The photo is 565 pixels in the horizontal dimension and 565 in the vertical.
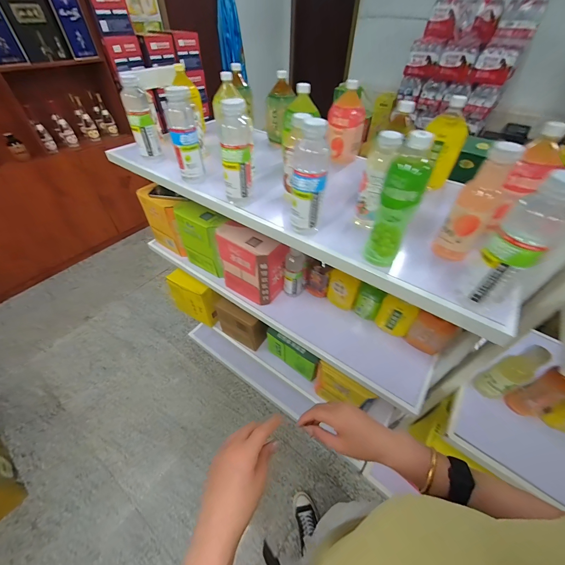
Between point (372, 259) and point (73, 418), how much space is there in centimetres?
171.7

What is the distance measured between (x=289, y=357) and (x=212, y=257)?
49.7 centimetres

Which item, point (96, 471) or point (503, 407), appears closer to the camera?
point (503, 407)

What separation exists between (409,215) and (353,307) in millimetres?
486

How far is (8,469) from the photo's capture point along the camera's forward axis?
1.171m

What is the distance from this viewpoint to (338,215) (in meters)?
0.923

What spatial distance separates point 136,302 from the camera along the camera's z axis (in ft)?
6.301

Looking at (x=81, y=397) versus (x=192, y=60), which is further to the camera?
(x=192, y=60)

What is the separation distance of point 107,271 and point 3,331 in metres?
0.711

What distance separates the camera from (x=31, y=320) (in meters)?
1.725

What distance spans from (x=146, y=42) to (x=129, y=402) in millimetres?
2445

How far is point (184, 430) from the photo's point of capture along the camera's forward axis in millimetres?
1353

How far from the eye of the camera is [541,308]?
0.482 meters

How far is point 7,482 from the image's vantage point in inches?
42.58

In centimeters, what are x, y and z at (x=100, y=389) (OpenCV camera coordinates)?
(-103.3, 60.8, 147.1)

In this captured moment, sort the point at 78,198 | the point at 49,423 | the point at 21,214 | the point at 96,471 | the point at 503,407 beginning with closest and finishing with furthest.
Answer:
the point at 503,407, the point at 96,471, the point at 49,423, the point at 21,214, the point at 78,198

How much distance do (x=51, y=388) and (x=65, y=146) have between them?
1644 millimetres

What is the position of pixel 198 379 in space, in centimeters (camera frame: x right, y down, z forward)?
(-49.8, 57.4, 153.2)

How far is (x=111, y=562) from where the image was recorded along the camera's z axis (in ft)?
3.322

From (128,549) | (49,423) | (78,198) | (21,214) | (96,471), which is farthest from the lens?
(78,198)

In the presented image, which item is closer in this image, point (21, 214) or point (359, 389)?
point (359, 389)

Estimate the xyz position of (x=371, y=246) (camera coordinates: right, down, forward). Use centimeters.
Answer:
(16.3, -6.6, 47.6)

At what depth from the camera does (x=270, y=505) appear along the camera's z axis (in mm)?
1147
